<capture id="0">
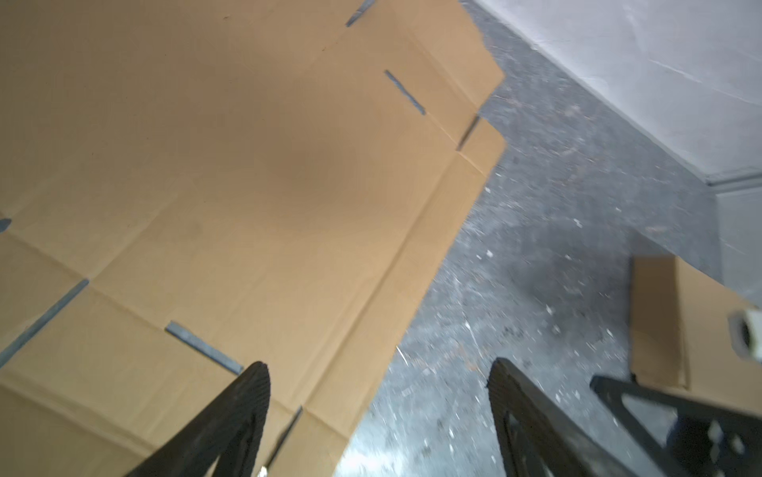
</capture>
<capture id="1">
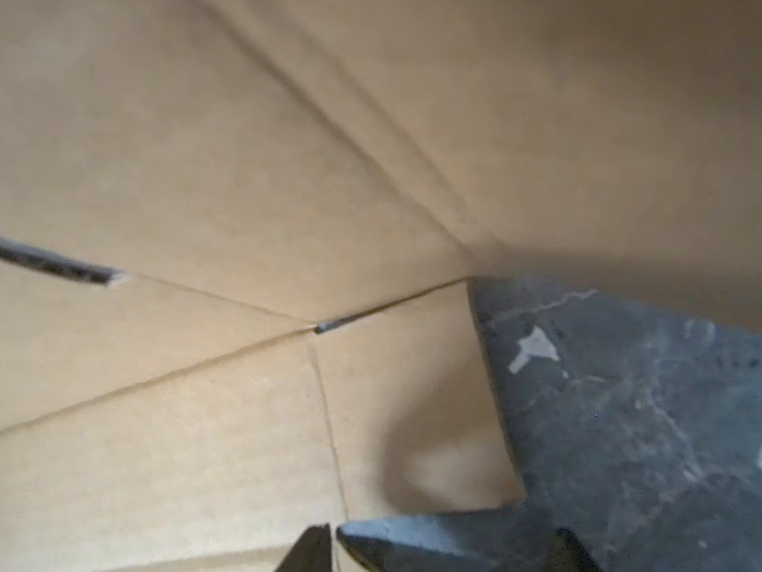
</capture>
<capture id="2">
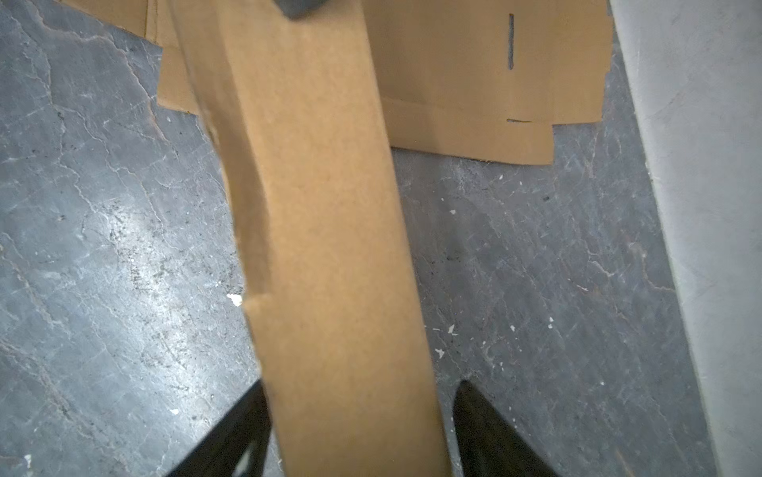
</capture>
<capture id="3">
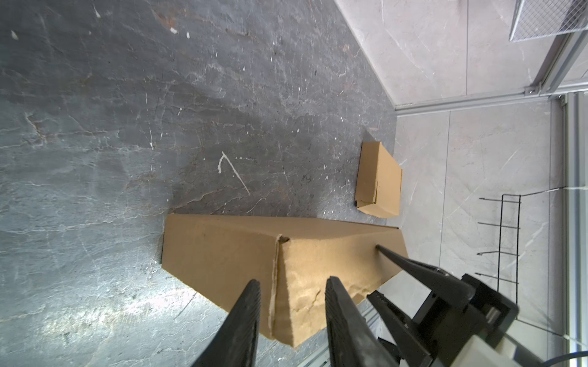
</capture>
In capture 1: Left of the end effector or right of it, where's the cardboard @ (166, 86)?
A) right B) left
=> B
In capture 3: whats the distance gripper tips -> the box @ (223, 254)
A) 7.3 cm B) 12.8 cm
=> A
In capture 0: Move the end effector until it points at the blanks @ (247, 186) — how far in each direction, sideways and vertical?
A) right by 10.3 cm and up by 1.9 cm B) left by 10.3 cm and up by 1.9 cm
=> B
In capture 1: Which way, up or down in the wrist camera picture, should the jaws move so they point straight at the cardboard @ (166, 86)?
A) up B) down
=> A
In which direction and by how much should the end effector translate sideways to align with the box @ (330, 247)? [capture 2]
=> Left by 0.9 cm.
